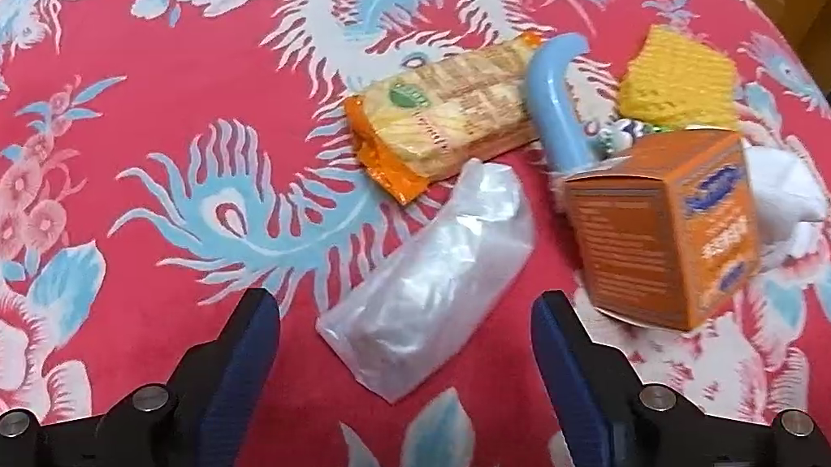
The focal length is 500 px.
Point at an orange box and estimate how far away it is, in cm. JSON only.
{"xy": [662, 219], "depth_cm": 12.1}
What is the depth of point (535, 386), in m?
0.143
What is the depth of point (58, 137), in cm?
17.6
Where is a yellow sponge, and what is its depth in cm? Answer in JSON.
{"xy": [675, 84], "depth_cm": 21.7}
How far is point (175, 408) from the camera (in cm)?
7.2
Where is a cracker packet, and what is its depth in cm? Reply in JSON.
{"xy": [418, 123], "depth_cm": 17.3}
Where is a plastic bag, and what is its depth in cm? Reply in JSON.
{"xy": [404, 322], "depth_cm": 12.2}
